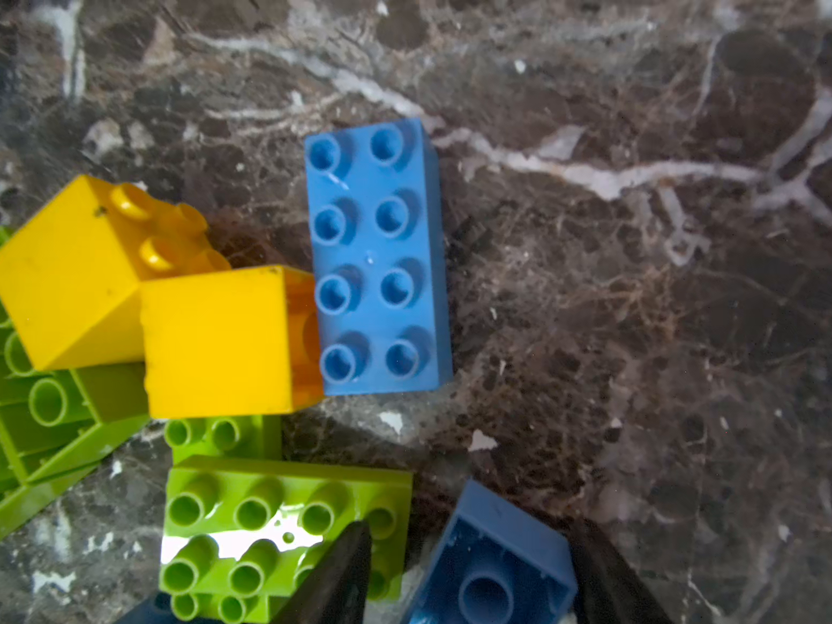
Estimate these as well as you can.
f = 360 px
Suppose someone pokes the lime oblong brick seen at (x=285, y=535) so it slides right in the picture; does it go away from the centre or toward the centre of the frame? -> Toward the centre.
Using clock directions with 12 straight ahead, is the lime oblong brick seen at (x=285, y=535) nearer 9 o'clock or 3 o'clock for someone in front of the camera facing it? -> 3 o'clock.
